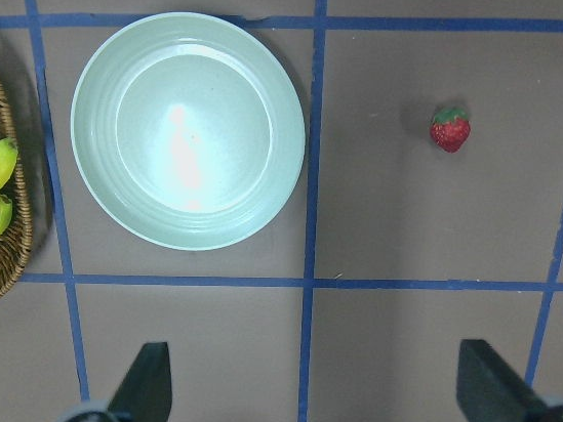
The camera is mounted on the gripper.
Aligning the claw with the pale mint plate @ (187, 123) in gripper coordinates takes 98 mm left and 79 mm up.
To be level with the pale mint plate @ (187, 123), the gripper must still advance 280 mm.
